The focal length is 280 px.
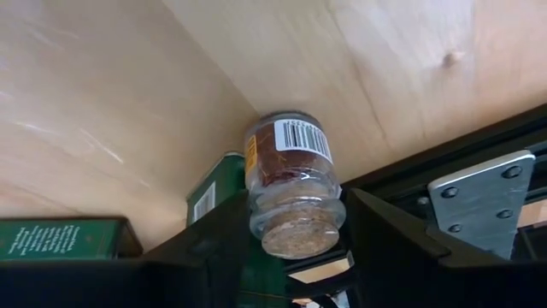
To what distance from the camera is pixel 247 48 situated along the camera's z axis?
4.27 inches

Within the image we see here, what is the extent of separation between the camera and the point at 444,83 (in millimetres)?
128

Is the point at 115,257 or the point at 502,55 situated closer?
the point at 502,55

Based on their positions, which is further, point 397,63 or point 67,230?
point 67,230

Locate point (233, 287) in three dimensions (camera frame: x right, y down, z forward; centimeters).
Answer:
(-1.1, 3.9, 8.0)

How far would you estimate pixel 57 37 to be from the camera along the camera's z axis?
0.100 metres

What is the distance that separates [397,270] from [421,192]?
0.101 meters

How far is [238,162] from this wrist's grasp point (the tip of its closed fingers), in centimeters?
4.9

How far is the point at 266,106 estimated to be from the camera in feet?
0.426

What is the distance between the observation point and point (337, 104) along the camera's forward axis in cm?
13.2

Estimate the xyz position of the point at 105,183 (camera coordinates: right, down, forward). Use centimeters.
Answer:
(-9.8, 1.7, 16.2)

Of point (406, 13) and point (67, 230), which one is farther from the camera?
point (67, 230)

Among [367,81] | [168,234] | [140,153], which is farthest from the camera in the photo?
[168,234]

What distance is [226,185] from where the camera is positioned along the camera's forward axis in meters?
0.132

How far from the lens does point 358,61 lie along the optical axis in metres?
0.116

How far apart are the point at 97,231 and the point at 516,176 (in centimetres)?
25.1

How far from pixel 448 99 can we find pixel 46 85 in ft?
0.596

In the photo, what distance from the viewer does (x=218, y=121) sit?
0.440 ft

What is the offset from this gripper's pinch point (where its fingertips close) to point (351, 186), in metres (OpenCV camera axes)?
(0.039, 0.002, 0.065)

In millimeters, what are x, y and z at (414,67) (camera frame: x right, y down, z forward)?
(62, -38, 121)

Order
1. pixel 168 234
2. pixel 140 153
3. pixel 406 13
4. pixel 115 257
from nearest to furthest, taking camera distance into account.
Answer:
1. pixel 406 13
2. pixel 140 153
3. pixel 115 257
4. pixel 168 234

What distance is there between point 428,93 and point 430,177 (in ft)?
0.162

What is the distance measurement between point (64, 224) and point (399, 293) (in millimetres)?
202

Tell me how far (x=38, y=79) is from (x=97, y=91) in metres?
0.021

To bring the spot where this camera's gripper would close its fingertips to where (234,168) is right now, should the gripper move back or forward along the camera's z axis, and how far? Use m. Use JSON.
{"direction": "forward", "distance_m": 0.032}

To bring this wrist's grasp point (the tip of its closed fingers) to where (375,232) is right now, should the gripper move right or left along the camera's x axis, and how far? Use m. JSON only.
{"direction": "right", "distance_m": 0.021}

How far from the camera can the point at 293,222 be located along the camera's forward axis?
0.316ft
